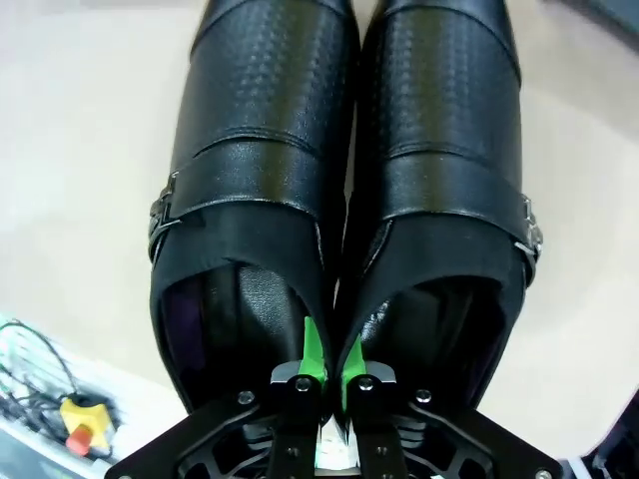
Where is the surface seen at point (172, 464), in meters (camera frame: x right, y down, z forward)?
(-0.036, 0.053, 0.071)

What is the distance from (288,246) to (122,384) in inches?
20.55

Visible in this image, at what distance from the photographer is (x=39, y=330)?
11.83 inches

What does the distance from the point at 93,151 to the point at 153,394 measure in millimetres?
388

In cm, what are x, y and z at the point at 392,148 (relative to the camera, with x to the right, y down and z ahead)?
(2.6, -3.5, 12.3)

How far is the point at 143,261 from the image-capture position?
26.6 cm

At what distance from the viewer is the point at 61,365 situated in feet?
1.590

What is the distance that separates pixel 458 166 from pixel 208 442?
0.370 ft

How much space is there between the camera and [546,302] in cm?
25.0

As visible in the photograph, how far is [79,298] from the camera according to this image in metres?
0.282

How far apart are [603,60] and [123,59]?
14.69 inches

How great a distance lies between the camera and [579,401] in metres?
0.277

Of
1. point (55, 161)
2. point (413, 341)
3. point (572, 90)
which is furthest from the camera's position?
point (55, 161)

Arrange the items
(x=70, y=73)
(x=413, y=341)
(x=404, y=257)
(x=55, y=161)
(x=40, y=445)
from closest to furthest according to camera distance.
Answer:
(x=404, y=257), (x=413, y=341), (x=70, y=73), (x=55, y=161), (x=40, y=445)

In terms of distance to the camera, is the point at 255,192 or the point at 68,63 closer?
the point at 255,192

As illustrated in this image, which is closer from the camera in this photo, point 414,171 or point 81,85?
point 414,171

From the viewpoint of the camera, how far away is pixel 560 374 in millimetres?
269

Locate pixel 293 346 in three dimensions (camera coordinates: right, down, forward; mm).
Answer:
(-11, 39, 138)

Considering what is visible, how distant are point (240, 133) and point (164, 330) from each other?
0.251 ft

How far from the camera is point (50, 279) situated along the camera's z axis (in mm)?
280

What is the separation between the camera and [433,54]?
13.0 cm

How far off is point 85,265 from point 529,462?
1.092ft

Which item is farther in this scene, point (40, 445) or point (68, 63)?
point (40, 445)
